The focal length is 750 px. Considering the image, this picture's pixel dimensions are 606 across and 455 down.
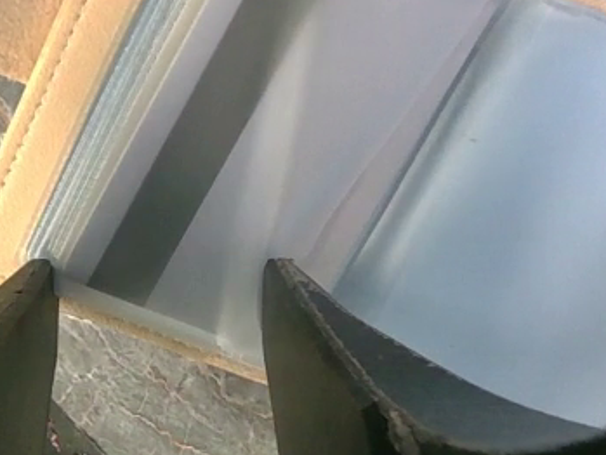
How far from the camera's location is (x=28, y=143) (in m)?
0.134

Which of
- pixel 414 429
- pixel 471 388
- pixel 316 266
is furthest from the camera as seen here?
pixel 316 266

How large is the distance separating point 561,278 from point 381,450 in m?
0.101

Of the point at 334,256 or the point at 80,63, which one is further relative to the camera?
the point at 334,256

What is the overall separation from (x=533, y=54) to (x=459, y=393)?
3.63 inches

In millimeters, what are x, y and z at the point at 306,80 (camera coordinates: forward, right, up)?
(145, 0, 28)

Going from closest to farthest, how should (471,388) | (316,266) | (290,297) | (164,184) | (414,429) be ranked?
(414,429) < (471,388) < (290,297) < (164,184) < (316,266)

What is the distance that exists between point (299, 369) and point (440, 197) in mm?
65

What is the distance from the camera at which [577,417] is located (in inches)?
6.41

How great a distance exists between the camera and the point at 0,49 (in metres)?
0.125

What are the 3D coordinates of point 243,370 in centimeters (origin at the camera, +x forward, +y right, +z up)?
(16.9, -1.4, -3.2)

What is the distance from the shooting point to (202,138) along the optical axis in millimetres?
141

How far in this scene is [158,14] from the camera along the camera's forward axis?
133mm

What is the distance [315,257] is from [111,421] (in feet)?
0.240

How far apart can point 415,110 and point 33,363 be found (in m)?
0.090

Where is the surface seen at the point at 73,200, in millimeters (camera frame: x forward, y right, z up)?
(138, -44, 5)

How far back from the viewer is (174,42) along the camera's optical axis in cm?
13.4

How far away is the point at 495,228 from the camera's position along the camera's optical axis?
16.1cm

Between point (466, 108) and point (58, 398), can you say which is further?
point (58, 398)

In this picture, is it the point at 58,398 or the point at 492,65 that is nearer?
the point at 492,65

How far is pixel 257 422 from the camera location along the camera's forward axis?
18.3 centimetres

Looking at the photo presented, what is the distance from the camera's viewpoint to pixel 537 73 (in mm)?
157

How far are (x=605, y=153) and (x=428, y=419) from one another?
10.0cm
